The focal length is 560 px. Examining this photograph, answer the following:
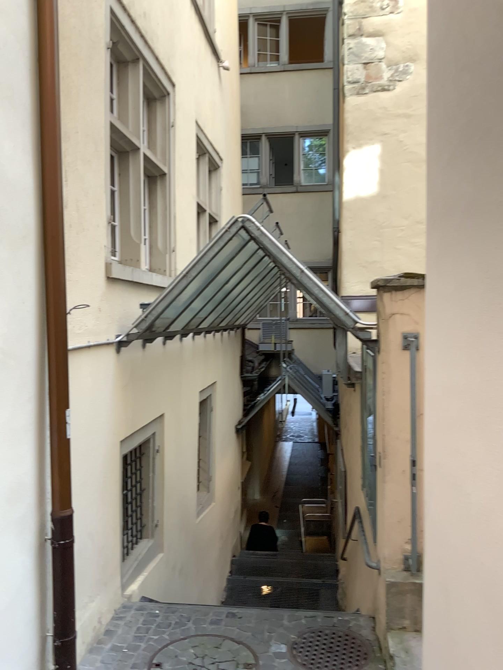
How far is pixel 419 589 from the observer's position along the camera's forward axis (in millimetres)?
3195

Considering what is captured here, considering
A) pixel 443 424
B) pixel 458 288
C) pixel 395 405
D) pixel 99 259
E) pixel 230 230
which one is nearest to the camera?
pixel 458 288

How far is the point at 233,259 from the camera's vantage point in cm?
440

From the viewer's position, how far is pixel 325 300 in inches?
156

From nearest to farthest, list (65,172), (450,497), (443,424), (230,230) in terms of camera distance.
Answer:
(450,497), (443,424), (65,172), (230,230)

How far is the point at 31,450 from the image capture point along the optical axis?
8.55ft

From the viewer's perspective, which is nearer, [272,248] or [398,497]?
[398,497]

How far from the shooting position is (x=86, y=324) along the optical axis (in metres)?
3.47

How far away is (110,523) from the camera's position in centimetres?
384

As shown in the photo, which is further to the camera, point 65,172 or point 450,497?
point 65,172

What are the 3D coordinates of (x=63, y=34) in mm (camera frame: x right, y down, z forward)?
(-1004, -1584, 2949)

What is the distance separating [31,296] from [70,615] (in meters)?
1.70

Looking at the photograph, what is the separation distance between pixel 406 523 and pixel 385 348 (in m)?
1.09

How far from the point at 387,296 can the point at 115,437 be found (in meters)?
2.10

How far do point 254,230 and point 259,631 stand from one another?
2.69 metres

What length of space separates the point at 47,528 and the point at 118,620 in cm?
148

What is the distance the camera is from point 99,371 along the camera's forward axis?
3.69m

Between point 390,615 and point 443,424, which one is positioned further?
point 390,615

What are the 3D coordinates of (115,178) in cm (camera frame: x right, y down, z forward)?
(-100, -113, 406)

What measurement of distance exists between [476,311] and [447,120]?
26.6 inches

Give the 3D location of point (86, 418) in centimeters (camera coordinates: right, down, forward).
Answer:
(-104, 54, 349)

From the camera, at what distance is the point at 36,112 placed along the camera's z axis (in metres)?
2.54

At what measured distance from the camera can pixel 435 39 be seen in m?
1.84
